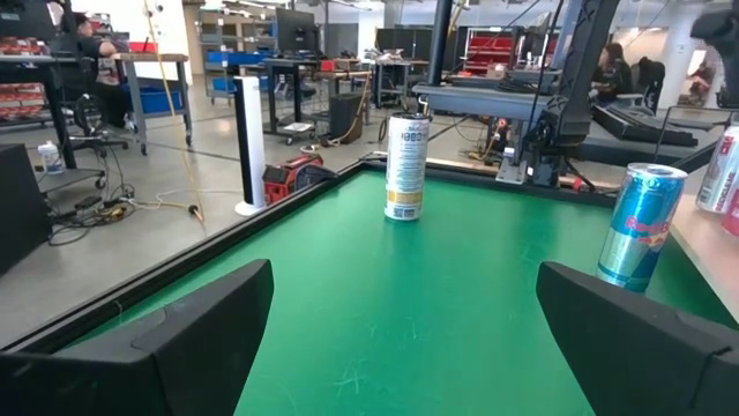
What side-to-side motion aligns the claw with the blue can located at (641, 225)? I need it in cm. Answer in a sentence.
With respect to the gripper tips, the lateral displacement of the blue can located at (641, 225) is 27.0 centimetres to the right.

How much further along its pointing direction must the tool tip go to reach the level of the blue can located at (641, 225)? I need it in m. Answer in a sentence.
Along the tool axis, the blue can located at (641, 225) sits beyond the tool tip by 0.264 metres.

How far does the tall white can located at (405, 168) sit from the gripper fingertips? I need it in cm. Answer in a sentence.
Distance from the claw tips to the tall white can located at (405, 168) is estimated at 43.4 centimetres.

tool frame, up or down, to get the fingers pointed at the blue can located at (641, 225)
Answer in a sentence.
For pointing at the blue can located at (641, 225), the required vertical shift in the gripper frame is down.

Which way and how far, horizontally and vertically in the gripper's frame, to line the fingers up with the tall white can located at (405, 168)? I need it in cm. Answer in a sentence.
Aligning the claw with the tall white can located at (405, 168) in the end effector's frame takes 3.5 centimetres to the right and 6.9 centimetres down.

